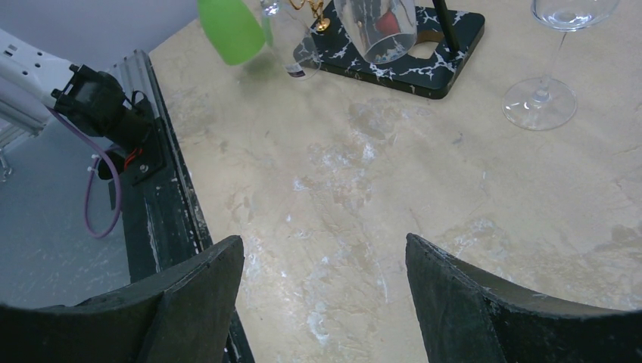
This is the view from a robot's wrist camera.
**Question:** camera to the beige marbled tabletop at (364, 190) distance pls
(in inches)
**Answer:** 15.9in

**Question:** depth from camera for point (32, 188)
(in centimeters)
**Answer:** 65.9cm

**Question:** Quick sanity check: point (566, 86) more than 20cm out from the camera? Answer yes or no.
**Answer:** yes

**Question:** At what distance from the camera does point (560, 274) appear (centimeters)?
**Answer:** 29.8cm

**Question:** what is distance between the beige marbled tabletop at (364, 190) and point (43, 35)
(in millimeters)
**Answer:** 759mm

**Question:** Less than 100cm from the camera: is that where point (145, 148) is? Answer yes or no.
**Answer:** yes

